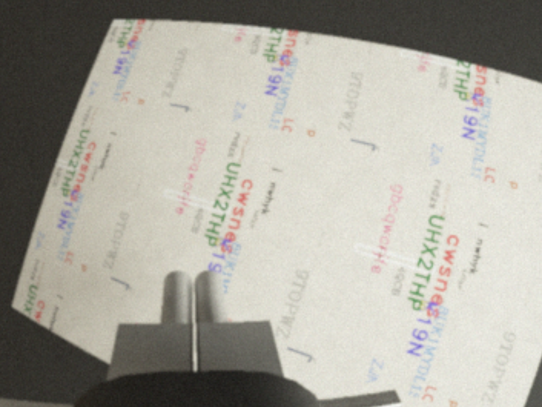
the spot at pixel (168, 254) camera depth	8.7 inches
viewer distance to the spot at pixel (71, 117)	10.2 inches
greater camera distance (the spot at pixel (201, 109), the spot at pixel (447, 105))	the spot at pixel (201, 109)
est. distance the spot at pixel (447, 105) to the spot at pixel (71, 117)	9.0 inches
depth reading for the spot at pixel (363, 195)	8.0 inches
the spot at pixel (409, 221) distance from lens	7.7 inches
